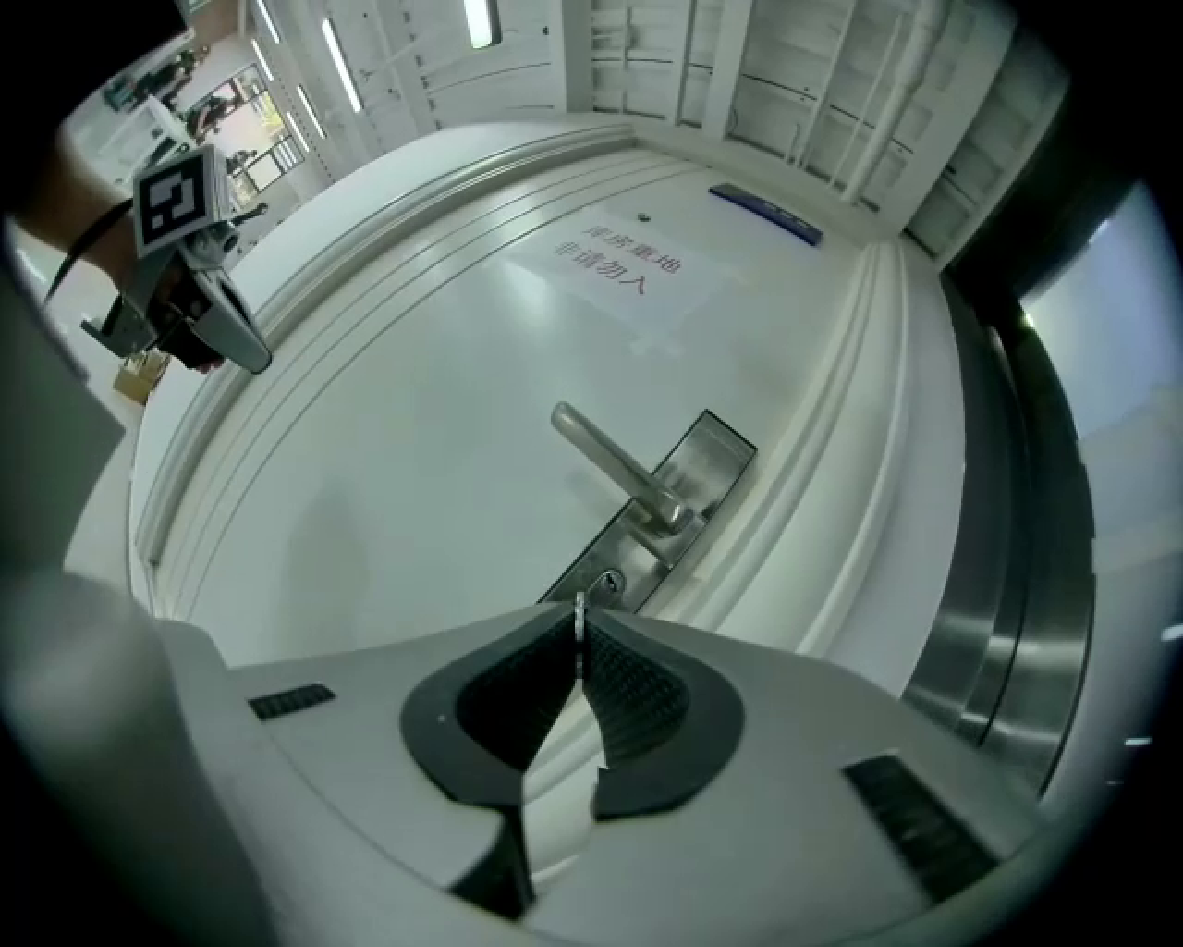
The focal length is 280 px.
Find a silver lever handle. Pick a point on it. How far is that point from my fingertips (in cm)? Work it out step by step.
Where the fingertips would meet: pixel (574, 601), depth ≈ 10.7 cm
Silver lever handle: pixel (658, 502), depth ≈ 19.0 cm
Forward = object depth - fingertip depth = 19.0 - 10.7 = 8.3 cm
Right of the fingertips ≈ 5.4 cm
Down from the fingertips ≈ -3.1 cm
Total distance = √(forward² + right² + down²) = √(8.3² + 5.4² + (-3.1)²) = 10.4 cm
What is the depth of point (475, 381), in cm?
30.2
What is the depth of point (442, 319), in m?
0.34
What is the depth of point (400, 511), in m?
0.26
